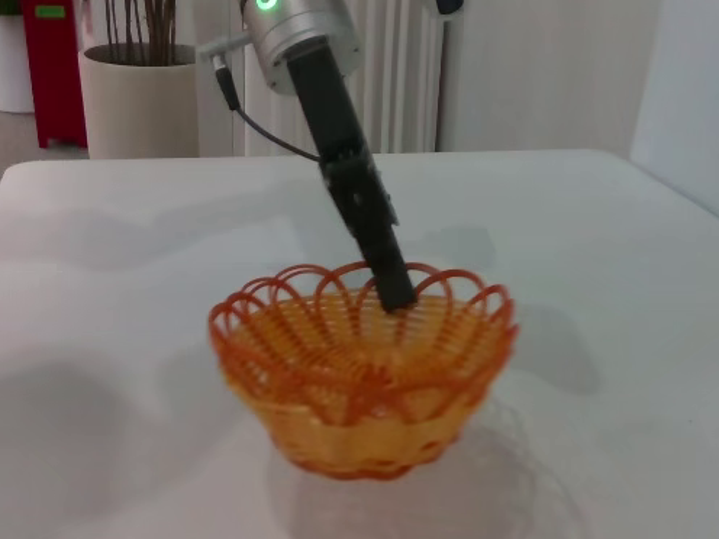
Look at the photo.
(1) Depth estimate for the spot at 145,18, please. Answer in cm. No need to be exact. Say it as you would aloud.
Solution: two hundred eighty-seven centimetres
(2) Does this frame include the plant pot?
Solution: yes
